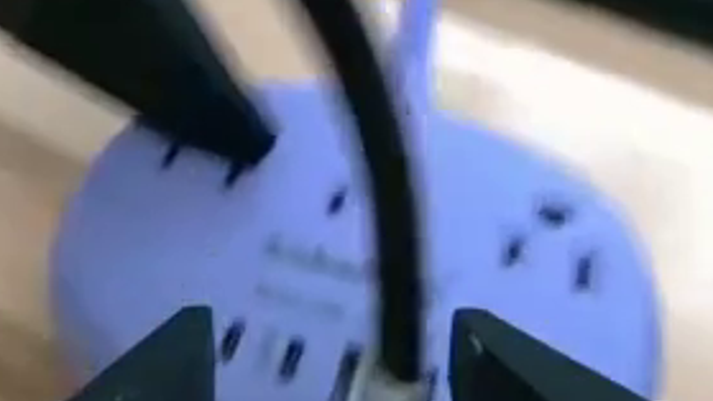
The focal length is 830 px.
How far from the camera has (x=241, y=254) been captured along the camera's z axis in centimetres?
14.4

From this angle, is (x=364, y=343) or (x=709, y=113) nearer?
(x=364, y=343)

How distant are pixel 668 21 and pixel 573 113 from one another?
55 millimetres

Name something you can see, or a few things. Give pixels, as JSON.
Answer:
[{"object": "black USB cable", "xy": [346, 80]}]

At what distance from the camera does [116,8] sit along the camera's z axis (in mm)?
147

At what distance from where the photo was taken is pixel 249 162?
0.16 meters

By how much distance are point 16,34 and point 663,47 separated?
19.1 centimetres

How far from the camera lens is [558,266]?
0.504ft

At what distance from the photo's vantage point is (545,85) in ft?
0.79

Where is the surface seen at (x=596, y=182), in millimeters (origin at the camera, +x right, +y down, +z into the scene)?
(59, -5, 216)

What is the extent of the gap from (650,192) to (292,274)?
0.371 ft

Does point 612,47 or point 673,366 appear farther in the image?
point 612,47

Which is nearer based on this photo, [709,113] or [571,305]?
[571,305]

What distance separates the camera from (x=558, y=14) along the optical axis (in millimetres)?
267

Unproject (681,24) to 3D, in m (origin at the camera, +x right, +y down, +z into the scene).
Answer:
(0.097, -0.053, 0.264)

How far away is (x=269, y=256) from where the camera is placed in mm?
144

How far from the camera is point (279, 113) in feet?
0.56

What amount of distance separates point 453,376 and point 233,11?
0.549 ft
